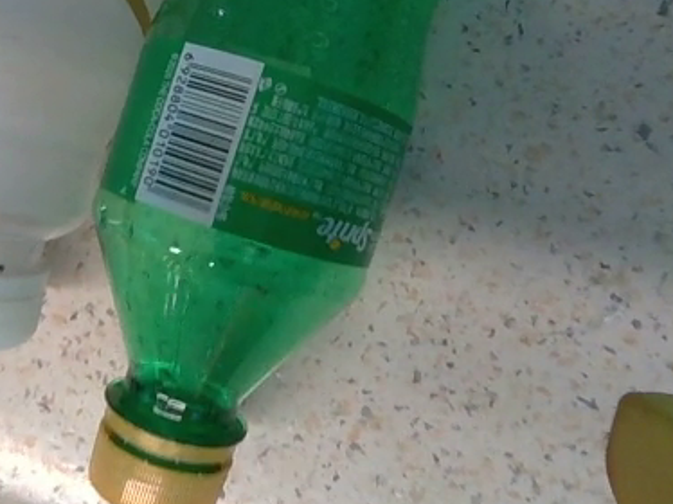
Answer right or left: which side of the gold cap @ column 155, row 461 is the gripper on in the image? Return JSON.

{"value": "right"}

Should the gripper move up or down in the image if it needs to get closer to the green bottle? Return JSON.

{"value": "up"}

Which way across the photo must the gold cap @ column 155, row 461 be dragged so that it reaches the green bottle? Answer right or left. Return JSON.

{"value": "right"}

